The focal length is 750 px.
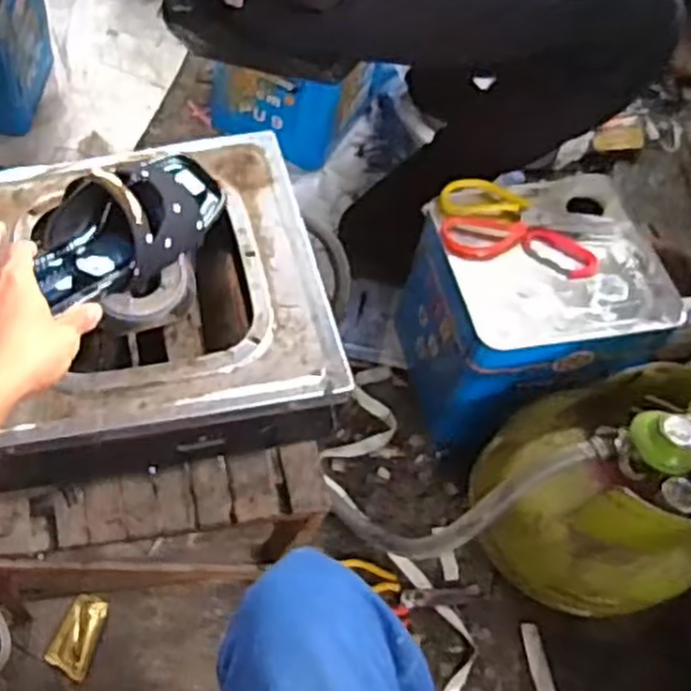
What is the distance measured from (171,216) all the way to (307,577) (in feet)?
0.937

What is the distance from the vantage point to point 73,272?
55.4 cm

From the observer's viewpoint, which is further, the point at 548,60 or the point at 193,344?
the point at 548,60

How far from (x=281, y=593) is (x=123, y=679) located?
0.495 meters

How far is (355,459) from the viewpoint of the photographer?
3.579 feet

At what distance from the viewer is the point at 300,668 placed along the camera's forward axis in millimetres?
488

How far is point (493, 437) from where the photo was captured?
101.1cm

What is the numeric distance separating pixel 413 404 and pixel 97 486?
0.644 metres

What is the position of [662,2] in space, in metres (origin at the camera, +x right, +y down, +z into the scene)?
(0.338, -0.389, 0.983)

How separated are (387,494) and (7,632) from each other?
541 mm

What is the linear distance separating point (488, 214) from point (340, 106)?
0.390 meters

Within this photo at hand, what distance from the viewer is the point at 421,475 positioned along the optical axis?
113.0cm

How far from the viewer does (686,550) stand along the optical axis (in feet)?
2.990

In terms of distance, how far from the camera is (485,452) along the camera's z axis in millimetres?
1017

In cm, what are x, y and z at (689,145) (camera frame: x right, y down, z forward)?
(55.2, -33.7, 147.7)

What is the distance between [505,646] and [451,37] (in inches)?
30.50

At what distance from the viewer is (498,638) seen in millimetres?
1014

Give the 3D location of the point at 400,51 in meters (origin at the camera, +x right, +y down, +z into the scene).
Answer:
(0.058, -0.387, 1.050)

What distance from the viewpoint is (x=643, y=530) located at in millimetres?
901
